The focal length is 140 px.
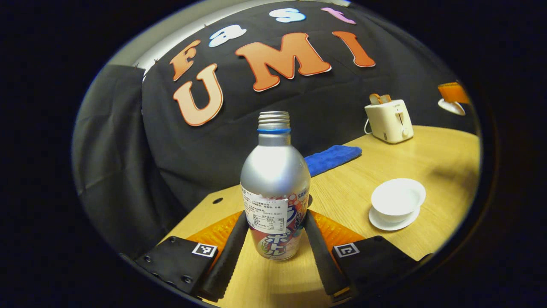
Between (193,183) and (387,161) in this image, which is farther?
(193,183)

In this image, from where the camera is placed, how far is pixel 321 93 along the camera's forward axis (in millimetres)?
497

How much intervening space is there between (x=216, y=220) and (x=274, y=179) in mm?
394

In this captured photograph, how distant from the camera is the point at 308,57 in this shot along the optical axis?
430 mm

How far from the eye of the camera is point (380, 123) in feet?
1.262

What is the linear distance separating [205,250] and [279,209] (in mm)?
65

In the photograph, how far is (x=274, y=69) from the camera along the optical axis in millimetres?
467

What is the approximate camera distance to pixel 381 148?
1.241 ft

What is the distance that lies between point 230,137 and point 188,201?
0.551 meters

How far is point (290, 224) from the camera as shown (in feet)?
0.346

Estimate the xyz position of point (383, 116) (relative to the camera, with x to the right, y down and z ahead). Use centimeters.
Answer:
(39.0, -15.7, 34.6)

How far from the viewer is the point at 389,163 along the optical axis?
276 mm

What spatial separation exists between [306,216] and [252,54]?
690 mm

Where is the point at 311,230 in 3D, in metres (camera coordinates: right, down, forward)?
(0.035, 0.077, 0.105)

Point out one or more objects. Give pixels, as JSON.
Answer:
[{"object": "water bottle", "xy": [274, 188]}]

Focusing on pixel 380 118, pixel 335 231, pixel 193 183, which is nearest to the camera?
pixel 335 231

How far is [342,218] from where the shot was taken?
19.2 cm

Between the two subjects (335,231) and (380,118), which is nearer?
(335,231)
